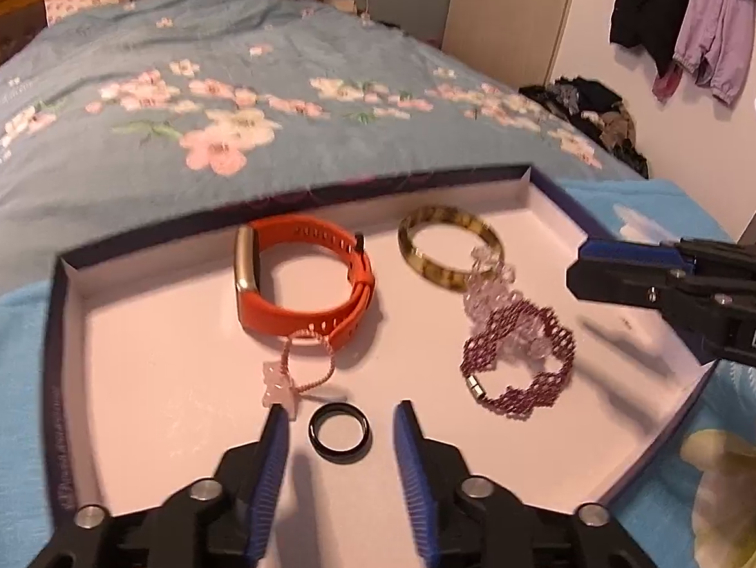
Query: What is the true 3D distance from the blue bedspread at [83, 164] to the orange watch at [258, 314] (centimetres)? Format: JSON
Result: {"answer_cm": 33.1}
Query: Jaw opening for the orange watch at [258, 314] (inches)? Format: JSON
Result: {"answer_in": 2.3}
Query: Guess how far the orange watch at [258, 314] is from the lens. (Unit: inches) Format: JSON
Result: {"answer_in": 6.0}
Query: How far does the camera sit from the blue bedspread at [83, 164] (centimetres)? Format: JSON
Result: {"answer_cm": 32.7}
